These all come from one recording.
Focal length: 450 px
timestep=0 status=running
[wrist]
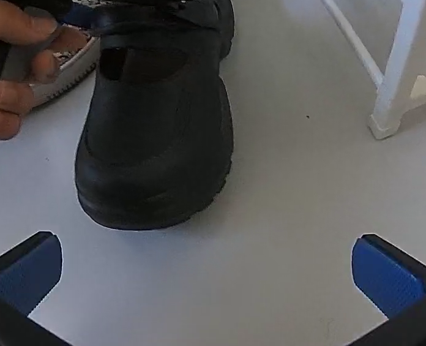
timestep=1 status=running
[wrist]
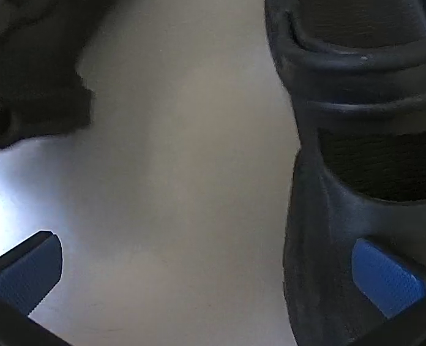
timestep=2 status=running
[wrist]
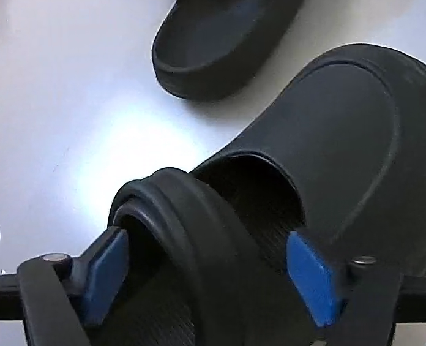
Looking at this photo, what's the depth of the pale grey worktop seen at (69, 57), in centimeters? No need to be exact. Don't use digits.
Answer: Forty-two centimetres.
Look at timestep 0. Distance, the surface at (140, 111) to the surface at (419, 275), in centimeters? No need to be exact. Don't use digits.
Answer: Twenty-six centimetres.
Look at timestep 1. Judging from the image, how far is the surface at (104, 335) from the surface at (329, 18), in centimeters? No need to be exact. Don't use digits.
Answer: Twenty-one centimetres.
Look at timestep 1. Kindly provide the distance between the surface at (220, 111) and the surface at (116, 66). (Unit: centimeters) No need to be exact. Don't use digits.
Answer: Eight centimetres.
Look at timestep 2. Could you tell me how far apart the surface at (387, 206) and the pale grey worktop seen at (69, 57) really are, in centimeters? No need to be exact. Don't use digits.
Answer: Thirty-four centimetres.
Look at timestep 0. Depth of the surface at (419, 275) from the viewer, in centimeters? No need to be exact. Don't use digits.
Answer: Nine centimetres.
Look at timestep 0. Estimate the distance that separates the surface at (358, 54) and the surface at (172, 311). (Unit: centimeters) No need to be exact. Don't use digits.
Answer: Twenty-five centimetres.
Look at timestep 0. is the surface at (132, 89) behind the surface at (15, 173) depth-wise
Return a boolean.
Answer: False
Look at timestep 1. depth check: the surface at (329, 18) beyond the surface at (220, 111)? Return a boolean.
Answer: False
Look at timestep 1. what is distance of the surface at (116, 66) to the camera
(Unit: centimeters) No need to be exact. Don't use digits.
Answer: Twenty-eight centimetres.
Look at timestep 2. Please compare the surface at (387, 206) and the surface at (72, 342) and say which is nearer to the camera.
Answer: The surface at (72, 342).
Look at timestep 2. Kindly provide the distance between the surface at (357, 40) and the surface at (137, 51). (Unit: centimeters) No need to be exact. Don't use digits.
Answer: Eighteen centimetres.
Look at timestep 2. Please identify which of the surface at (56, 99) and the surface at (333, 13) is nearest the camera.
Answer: The surface at (333, 13).
